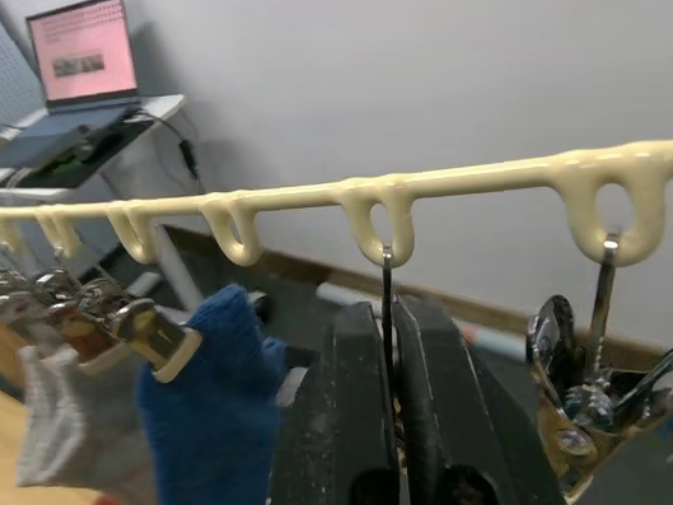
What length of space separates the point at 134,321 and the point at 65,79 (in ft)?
4.258

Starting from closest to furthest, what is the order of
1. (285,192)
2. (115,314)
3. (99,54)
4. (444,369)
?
1. (444,369)
2. (285,192)
3. (115,314)
4. (99,54)

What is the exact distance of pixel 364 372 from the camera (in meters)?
0.072

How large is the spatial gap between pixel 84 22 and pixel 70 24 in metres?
0.049

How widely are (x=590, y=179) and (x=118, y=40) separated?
1249 mm

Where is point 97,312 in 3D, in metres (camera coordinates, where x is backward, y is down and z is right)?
(-0.168, 0.020, -0.082)

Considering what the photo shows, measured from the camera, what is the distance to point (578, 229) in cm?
8.8

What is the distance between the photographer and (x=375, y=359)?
0.074 metres

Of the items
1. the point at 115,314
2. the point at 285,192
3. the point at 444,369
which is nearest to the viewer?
the point at 444,369

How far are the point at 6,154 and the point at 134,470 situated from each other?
1100mm

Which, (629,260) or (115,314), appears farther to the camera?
(115,314)

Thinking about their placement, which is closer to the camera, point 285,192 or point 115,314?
point 285,192

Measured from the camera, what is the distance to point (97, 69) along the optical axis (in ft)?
3.826

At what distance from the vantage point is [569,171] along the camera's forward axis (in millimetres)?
83

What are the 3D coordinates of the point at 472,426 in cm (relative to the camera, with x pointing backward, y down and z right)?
(-6.3, 2.2, 1.7)

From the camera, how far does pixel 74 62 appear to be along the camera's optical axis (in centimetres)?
119.4

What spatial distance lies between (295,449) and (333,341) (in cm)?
2.0

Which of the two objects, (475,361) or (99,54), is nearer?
(475,361)

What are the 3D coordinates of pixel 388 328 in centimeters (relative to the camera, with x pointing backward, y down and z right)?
(-9.4, 1.4, 1.0)

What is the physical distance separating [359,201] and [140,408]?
0.428 ft

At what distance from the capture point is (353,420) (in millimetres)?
64

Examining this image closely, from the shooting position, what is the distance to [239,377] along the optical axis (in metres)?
0.203

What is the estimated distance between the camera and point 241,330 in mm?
194
